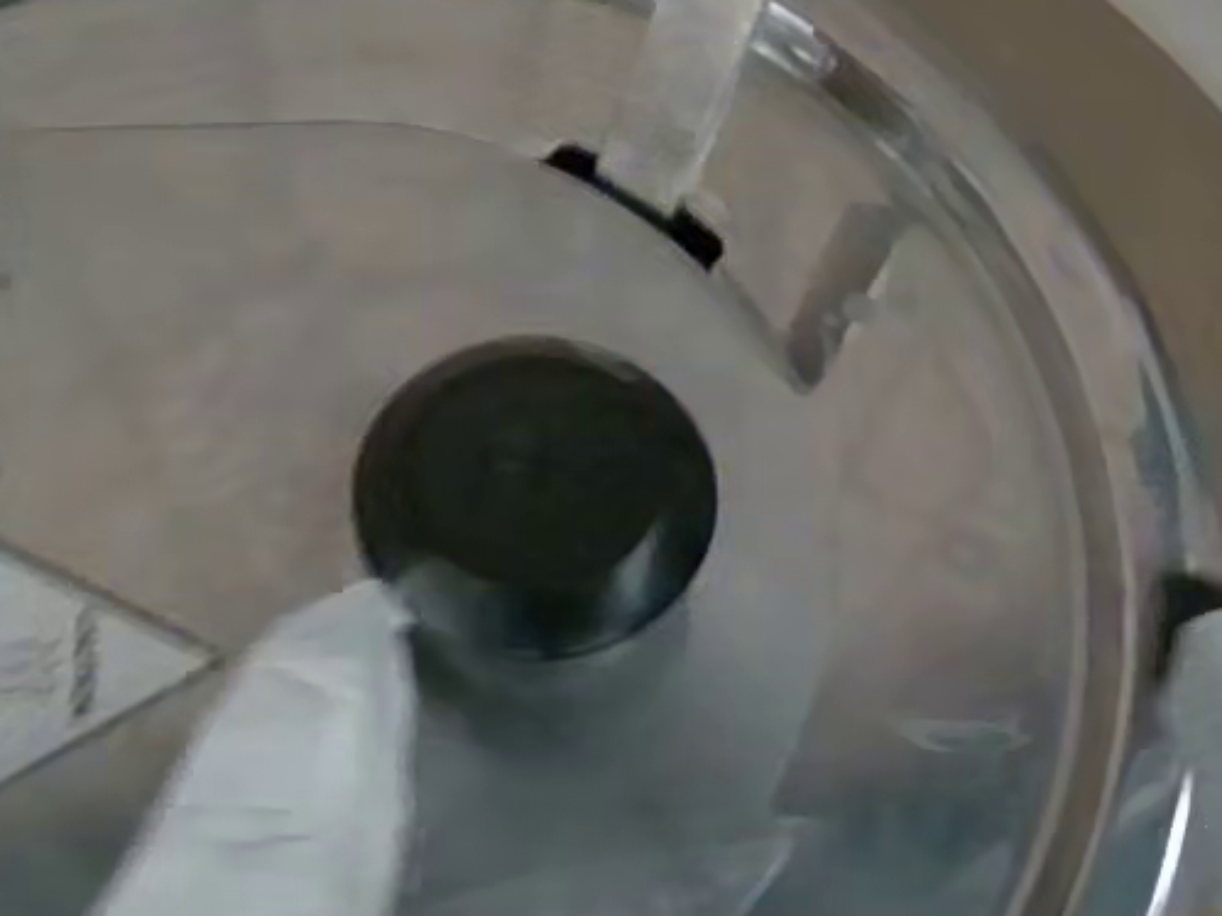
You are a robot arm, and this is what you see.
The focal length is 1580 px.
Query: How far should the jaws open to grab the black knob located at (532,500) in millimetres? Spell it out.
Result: forty-four millimetres
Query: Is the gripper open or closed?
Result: The gripper is open.
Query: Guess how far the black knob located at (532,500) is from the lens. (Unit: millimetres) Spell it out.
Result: one hundred ninety-three millimetres
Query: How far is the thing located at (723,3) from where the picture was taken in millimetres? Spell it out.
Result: two hundred sixteen millimetres
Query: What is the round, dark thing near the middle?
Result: A black knob
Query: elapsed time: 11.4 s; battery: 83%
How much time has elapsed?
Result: 11.4 s
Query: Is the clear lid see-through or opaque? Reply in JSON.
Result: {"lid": "see-through"}
